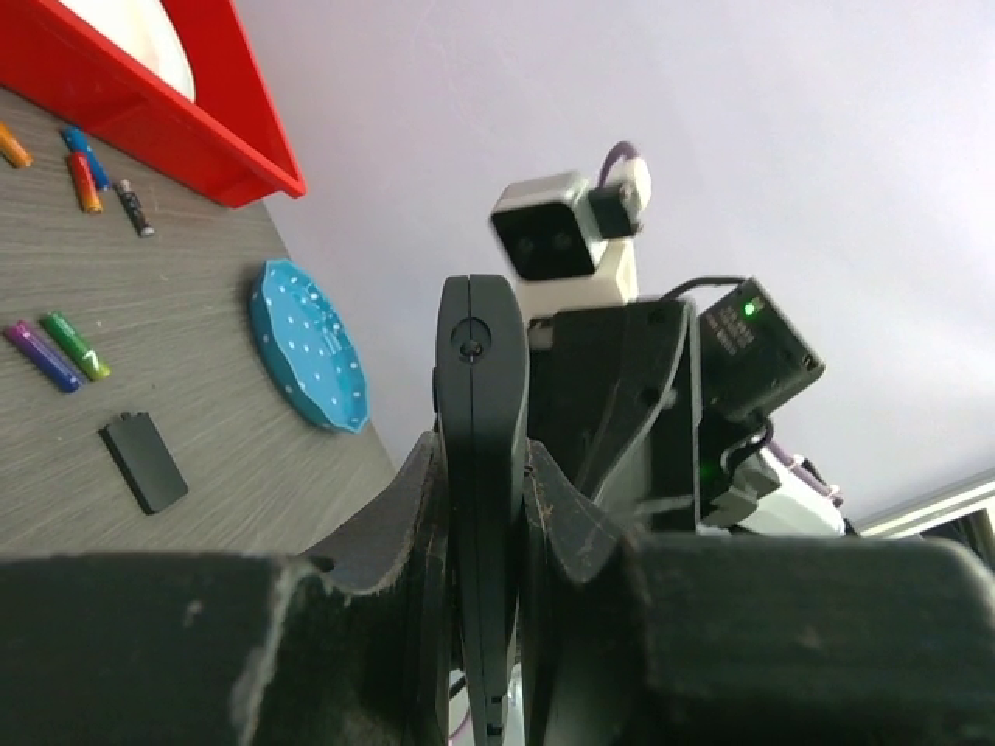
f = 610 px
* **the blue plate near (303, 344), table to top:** 24 millimetres.
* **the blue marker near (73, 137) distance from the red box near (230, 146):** 108 millimetres.
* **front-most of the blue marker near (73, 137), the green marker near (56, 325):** The green marker.
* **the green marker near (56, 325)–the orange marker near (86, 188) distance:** 124 millimetres.
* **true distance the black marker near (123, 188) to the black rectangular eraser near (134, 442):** 208 millimetres.
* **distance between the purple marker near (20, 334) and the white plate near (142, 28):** 351 millimetres.
